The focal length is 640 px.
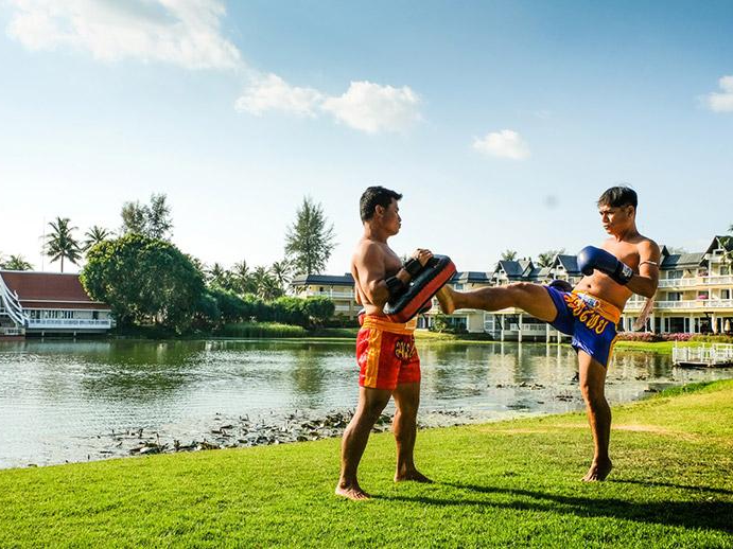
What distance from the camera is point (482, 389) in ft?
86.2

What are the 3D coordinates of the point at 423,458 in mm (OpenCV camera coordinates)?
(662, 2124, 7415)

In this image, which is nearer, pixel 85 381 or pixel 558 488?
pixel 558 488

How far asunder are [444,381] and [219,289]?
168 ft

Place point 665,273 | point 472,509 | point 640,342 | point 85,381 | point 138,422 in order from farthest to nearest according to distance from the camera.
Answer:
point 665,273 > point 640,342 > point 85,381 > point 138,422 > point 472,509

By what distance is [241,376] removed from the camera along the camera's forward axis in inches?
1177

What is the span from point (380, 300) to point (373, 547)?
1.84 meters

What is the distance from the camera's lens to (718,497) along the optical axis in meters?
4.98

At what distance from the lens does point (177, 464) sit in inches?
300

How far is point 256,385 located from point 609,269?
887 inches

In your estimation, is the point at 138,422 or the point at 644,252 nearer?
the point at 644,252

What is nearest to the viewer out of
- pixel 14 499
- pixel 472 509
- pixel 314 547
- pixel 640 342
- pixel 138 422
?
pixel 314 547

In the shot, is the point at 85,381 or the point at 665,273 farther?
the point at 665,273

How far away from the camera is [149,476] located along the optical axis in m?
6.70

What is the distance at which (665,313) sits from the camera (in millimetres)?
69090

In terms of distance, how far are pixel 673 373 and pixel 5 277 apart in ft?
215

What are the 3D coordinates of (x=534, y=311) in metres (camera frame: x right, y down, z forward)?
(1.48, 0.32, 5.67)

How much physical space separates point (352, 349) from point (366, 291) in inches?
2001

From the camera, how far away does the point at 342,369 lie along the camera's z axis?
113ft

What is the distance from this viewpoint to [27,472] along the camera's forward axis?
775 centimetres

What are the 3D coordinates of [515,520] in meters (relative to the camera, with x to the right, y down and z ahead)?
(1.02, 1.69, 4.40)

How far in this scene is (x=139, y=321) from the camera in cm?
7134

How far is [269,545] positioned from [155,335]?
66078 mm
